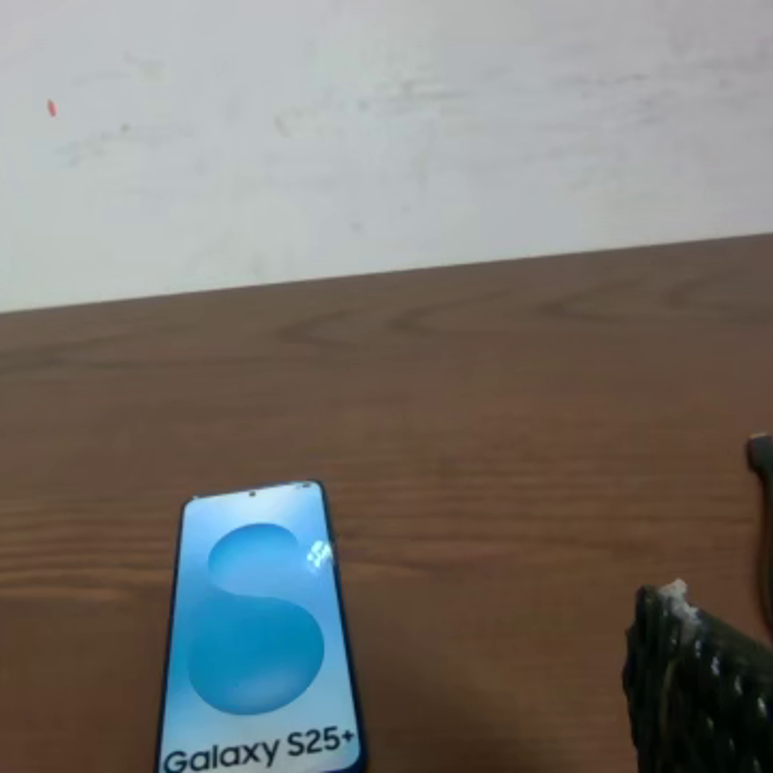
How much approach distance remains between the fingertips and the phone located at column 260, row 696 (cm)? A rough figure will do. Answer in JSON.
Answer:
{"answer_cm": 11}
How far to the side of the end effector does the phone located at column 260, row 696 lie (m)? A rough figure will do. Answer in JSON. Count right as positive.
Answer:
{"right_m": -0.02}
